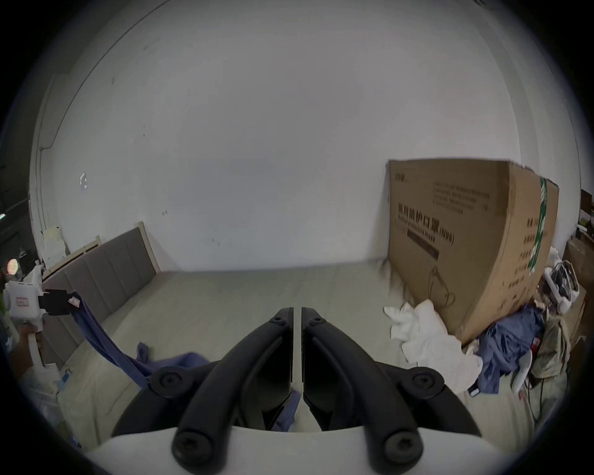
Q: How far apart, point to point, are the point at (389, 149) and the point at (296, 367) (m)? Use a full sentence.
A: The distance from the point at (389, 149) to the point at (296, 367) is 0.924 meters.
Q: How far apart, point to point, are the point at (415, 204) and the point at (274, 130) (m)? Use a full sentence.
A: The distance from the point at (415, 204) to the point at (274, 130) is 0.661 meters.
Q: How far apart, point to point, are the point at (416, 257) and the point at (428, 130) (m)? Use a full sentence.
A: The distance from the point at (416, 257) to the point at (428, 130) is 0.654 meters.
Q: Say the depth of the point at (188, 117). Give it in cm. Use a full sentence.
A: The point at (188, 117) has a depth from the camera of 67.4 centimeters.
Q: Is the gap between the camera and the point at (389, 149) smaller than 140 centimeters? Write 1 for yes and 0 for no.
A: 1
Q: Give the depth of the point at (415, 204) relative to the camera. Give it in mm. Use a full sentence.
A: The range from the camera to the point at (415, 204) is 529 millimeters.
